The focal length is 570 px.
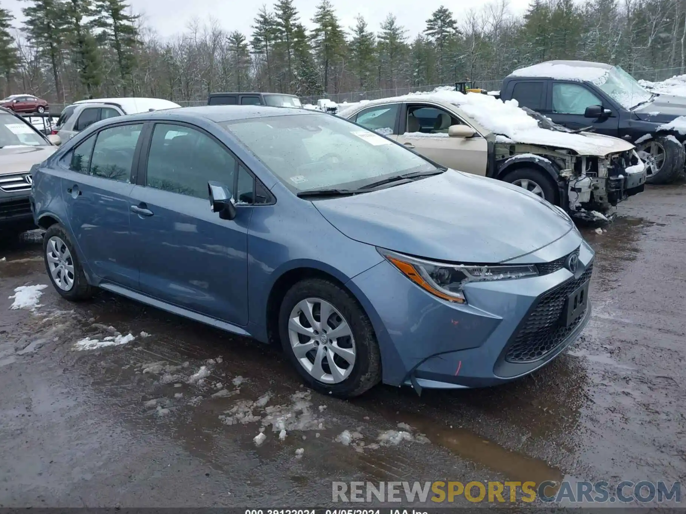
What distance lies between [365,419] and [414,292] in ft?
2.70

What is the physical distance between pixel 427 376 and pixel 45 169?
4202mm

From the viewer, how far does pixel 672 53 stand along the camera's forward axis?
45.1 m

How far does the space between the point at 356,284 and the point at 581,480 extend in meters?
1.42

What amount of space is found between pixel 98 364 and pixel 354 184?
223 centimetres

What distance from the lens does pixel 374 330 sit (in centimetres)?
309

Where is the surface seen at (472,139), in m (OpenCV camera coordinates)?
(1.67, -1.52, 7.43)

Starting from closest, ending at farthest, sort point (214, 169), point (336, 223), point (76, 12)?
point (336, 223) < point (214, 169) < point (76, 12)

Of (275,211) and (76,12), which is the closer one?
(275,211)

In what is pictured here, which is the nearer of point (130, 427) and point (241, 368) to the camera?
point (130, 427)

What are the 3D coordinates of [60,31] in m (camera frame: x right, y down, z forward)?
(-23.00, -18.38, 46.46)

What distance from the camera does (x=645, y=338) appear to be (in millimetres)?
4043

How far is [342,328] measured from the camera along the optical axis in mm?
3211

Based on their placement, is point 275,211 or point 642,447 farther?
point 275,211

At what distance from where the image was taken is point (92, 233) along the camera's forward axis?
15.4ft

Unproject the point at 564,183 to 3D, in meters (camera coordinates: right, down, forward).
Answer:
(2.70, -0.90, 6.98)

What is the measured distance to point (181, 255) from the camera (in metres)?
3.94

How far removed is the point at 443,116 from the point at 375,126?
988mm

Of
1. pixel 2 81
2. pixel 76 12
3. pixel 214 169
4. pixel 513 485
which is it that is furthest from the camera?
pixel 2 81

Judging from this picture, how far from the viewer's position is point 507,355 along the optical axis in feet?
9.85

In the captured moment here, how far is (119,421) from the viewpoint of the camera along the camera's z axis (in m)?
3.35

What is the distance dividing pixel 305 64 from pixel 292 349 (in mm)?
54290

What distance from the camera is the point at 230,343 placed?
170 inches
